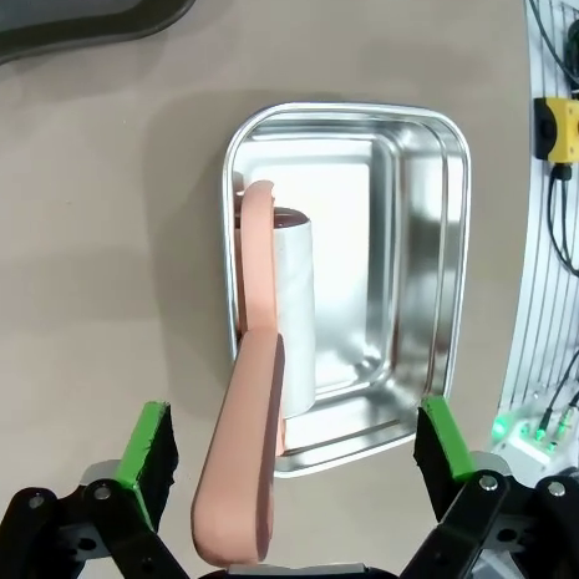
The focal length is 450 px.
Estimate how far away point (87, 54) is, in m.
0.184
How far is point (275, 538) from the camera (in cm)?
31.6
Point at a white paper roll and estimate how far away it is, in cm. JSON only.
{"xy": [294, 227], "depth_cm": 19.7}
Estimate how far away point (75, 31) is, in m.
0.170
